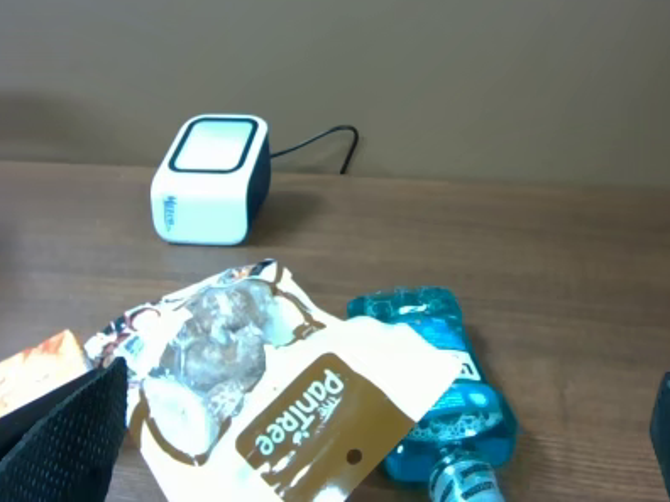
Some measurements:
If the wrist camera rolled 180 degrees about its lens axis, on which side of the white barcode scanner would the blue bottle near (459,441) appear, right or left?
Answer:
left
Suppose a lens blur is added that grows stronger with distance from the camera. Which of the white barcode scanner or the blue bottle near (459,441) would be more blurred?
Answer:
the white barcode scanner
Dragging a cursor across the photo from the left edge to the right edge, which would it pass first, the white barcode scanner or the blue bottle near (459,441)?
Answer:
the white barcode scanner
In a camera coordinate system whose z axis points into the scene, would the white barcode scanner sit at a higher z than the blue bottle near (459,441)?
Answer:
yes
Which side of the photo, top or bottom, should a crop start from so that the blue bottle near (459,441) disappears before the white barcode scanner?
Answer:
bottom
